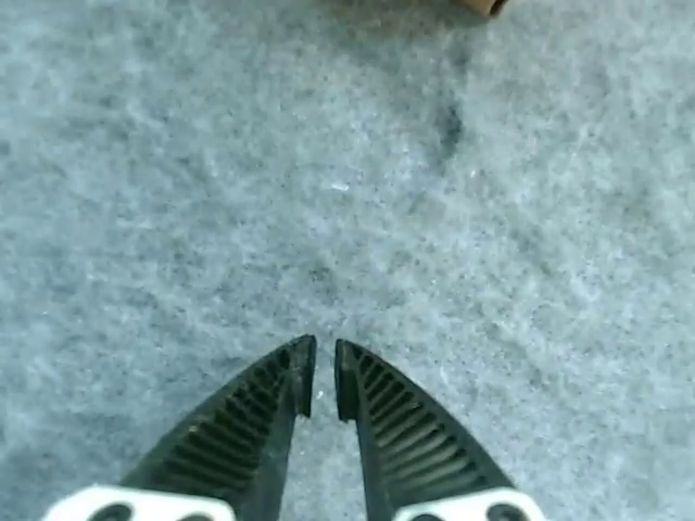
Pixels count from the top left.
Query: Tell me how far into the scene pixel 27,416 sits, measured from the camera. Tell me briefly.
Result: 12.0cm, roughly.
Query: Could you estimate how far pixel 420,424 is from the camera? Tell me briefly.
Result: 9.2cm from the camera.
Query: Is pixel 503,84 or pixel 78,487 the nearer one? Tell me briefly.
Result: Going with pixel 78,487.
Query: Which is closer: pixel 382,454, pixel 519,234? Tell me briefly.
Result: Pixel 382,454 is the nearer one.
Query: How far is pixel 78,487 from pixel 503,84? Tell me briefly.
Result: roughly 15.8cm
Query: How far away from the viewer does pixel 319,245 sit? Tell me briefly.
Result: Its depth is about 13.5cm.
